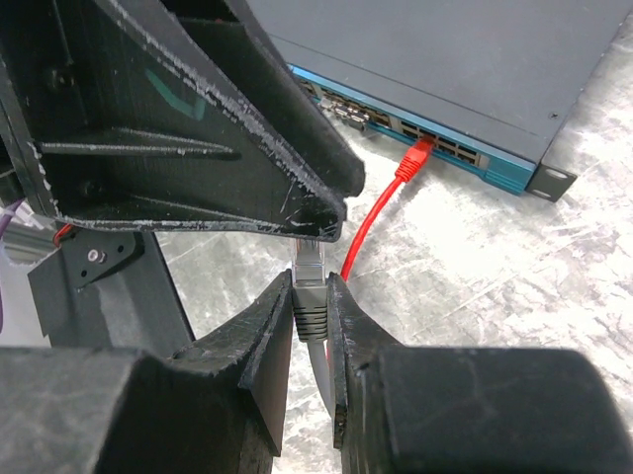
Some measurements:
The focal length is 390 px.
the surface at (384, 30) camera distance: 26.7 centimeters.
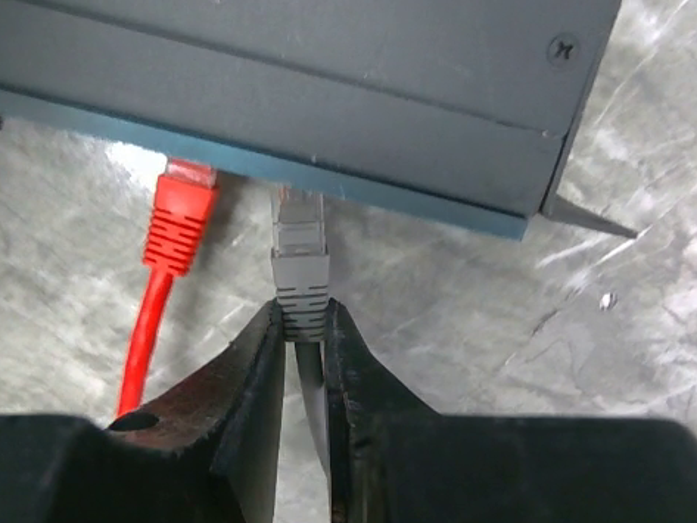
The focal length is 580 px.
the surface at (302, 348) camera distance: 14.6 centimeters.
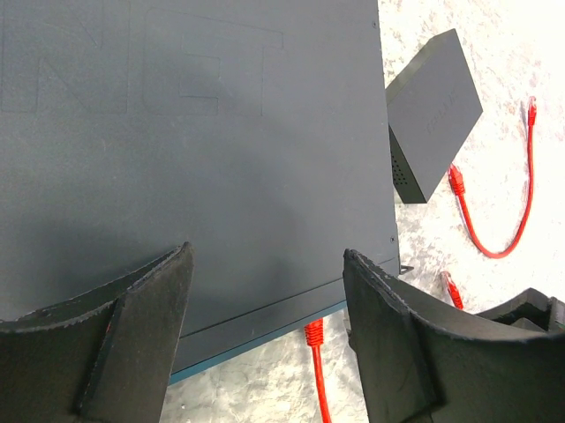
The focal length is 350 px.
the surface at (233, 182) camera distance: 17.8 centimeters.
